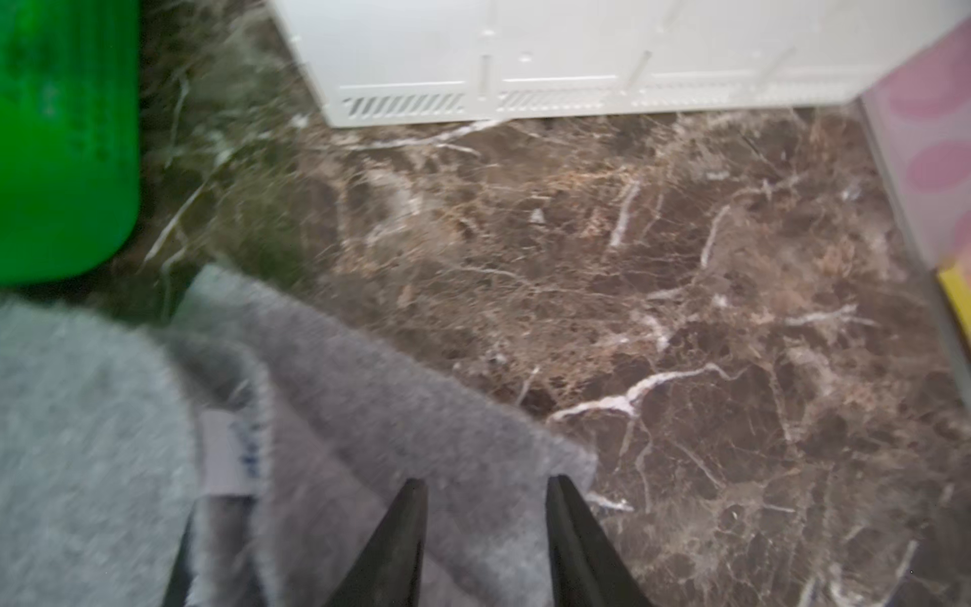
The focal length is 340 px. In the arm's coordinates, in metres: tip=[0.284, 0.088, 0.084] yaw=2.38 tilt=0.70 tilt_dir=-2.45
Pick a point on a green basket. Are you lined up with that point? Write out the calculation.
Green basket: at (82, 207)
Spot straight below the gripper: (473, 466)
Offset right in the picture ≈ -0.158 m
Offset up in the picture ≈ 0.094 m
Picture right, in the arm's axes = (cos(yaw), sin(yaw)) = (cos(2.38), sin(2.38)) = (-0.724, 0.690)
Picture up, in the arm's axes = (-sin(yaw), cos(yaw)) = (-0.690, -0.724)
Move = offset right × picture right + offset up × picture up = -0.158 × (-0.724, 0.690) + 0.094 × (-0.690, -0.724) = (0.050, -0.177) m
Goal = tip + move = (0.284, 0.088) + (0.050, -0.177) = (0.334, -0.089) m
Distance to move = √(0.050² + (-0.177)²) = 0.184 m
Lined up (within 0.02 m)? 0.184 ≥ 0.02, so no
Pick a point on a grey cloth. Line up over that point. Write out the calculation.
Grey cloth: at (359, 420)
Spot straight below the gripper: (473, 466)
Offset right in the picture ≈ -0.047 m
Offset up in the picture ≈ 0.016 m
Picture right, in the arm's axes = (cos(yaw), sin(yaw)) = (cos(2.38), sin(2.38)) = (-0.724, 0.690)
Picture up, in the arm's axes = (-sin(yaw), cos(yaw)) = (-0.690, -0.724)
Move = offset right × picture right + offset up × picture up = -0.047 × (-0.724, 0.690) + 0.016 × (-0.690, -0.724) = (0.023, -0.044) m
Goal = tip + move = (0.284, 0.088) + (0.023, -0.044) = (0.307, 0.044) m
Distance to move = √(0.023² + (-0.044)²) = 0.050 m
Lined up already (within 0.02 m)? 0.050 ≥ 0.02, so no
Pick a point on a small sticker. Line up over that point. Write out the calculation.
Small sticker: at (224, 462)
Spot straight below the gripper: (473, 466)
Offset right in the picture ≈ -0.088 m
Offset up in the picture ≈ 0.004 m
Picture right, in the arm's axes = (cos(yaw), sin(yaw)) = (cos(2.38), sin(2.38)) = (-0.724, 0.690)
Picture up, in the arm's axes = (-sin(yaw), cos(yaw)) = (-0.690, -0.724)
Move = offset right × picture right + offset up × picture up = -0.088 × (-0.724, 0.690) + 0.004 × (-0.690, -0.724) = (0.061, -0.064) m
Goal = tip + move = (0.284, 0.088) + (0.061, -0.064) = (0.345, 0.024) m
Distance to move = √(0.061² + (-0.064)²) = 0.088 m
Lined up already (within 0.02 m)? 0.088 ≥ 0.02, so no
